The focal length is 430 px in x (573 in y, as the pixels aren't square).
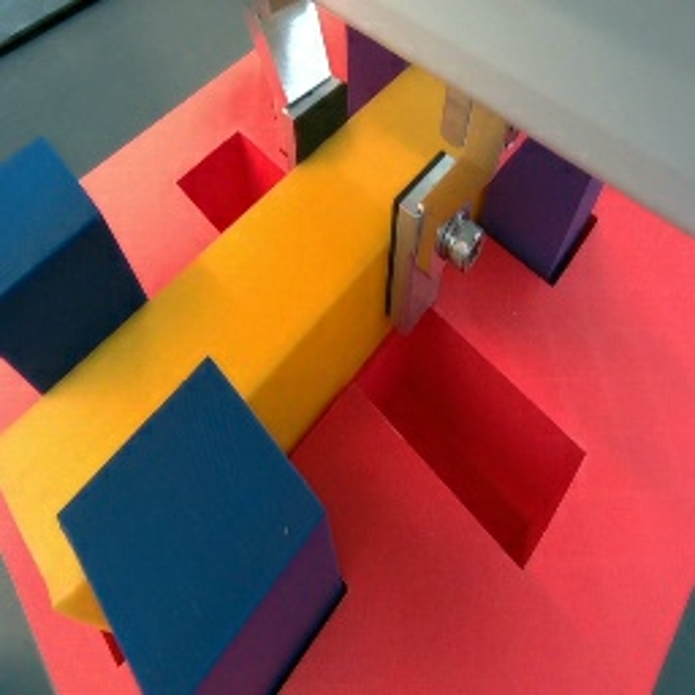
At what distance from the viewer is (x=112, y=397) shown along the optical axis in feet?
0.35

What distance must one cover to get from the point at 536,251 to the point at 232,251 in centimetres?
10.2

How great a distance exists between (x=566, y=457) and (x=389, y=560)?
0.203 ft

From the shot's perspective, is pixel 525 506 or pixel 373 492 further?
pixel 525 506

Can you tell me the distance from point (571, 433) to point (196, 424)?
10.8 cm

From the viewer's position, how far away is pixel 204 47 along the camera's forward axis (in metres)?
0.31

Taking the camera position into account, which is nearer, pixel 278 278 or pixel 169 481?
pixel 169 481

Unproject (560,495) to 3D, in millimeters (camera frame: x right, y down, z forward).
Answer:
(65, 33, 124)

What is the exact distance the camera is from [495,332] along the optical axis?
14.1cm

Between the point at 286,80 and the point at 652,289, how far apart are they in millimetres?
135

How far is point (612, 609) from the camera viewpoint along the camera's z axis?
10.6 cm

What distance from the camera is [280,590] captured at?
0.220 ft

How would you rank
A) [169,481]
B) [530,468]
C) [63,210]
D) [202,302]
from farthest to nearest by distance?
[530,468]
[202,302]
[63,210]
[169,481]

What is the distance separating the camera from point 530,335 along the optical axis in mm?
140

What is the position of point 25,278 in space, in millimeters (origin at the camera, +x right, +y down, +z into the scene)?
(-65, -11, 87)

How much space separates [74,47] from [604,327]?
1.247 feet

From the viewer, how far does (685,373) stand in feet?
0.43

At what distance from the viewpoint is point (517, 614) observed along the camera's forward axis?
0.350ft

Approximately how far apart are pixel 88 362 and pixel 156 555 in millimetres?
64

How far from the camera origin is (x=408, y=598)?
10.9cm

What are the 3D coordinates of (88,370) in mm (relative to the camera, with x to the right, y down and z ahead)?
(-66, 5, 111)

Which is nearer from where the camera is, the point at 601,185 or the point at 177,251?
the point at 601,185

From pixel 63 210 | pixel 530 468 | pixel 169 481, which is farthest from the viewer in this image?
pixel 530 468
